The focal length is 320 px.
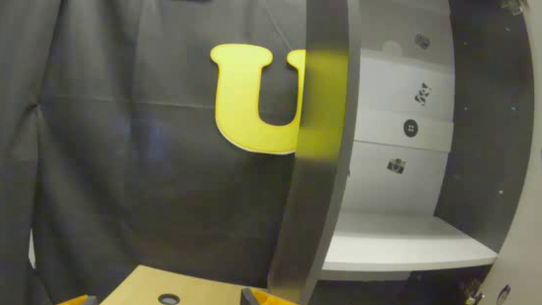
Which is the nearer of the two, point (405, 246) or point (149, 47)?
point (405, 246)

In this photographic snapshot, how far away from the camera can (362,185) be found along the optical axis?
0.842 metres

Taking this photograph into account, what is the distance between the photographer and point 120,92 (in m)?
0.952

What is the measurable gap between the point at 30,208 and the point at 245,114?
33.77 inches

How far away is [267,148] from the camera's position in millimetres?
1002

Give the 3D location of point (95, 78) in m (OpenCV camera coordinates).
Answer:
(-0.582, -0.289, 0.920)

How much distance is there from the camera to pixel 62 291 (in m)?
0.991

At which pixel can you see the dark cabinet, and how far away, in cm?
(329, 105), 53.8 cm

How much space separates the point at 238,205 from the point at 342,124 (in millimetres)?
661

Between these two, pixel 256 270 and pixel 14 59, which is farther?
pixel 256 270

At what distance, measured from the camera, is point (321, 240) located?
46.1cm

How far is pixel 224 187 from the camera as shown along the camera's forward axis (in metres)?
1.017

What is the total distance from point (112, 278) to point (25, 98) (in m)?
0.843

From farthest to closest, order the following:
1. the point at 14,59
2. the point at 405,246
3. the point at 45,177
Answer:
the point at 45,177, the point at 14,59, the point at 405,246

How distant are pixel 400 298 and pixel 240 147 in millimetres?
730

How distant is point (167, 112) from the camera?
97.6cm

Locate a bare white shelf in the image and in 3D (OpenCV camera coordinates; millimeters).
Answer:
[399, 245], at (283, 213, 605)

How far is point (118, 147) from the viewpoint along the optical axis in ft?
3.157

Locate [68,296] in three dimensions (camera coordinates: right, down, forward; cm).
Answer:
(-78.9, 72.2, 100.2)
